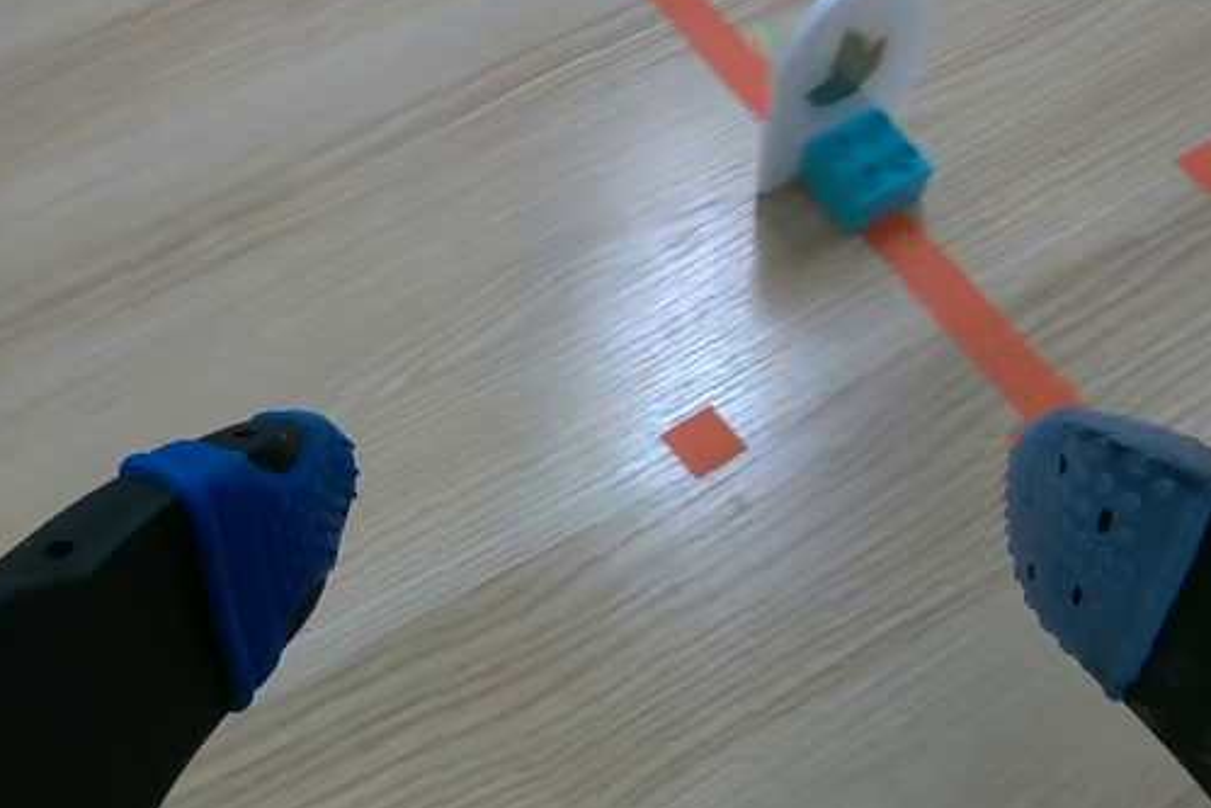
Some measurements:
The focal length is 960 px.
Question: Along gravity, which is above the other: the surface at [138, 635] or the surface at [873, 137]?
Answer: The surface at [138, 635]

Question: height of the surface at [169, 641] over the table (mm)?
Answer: 190 mm

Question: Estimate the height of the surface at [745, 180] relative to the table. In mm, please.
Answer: 0 mm

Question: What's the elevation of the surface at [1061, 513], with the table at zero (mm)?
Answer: 175 mm

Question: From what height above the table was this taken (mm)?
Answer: 277 mm

